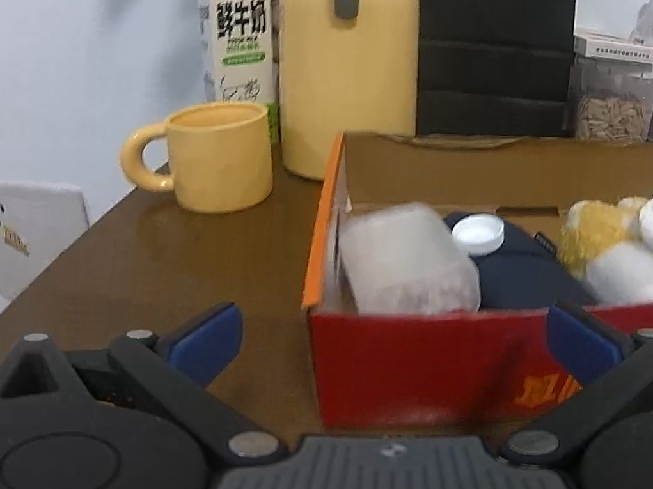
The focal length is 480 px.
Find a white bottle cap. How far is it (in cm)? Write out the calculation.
Pixel: (481, 232)
Edge pixels: (452, 235), (503, 235)
Apparent size = 503 − 452 = 51 px
True size ≈ 3.0 cm
Distance = focal length × true size ÷ apparent size = 480 × 3.0 ÷ 51 = 28.2 cm
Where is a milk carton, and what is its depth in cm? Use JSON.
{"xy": [236, 27], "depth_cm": 48.8}
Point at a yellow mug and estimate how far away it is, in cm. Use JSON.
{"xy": [218, 145], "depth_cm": 37.0}
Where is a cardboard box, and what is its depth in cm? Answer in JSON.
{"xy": [456, 367], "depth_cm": 17.8}
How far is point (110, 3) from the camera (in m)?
0.642
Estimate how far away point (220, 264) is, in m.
0.322
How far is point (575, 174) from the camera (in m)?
0.395
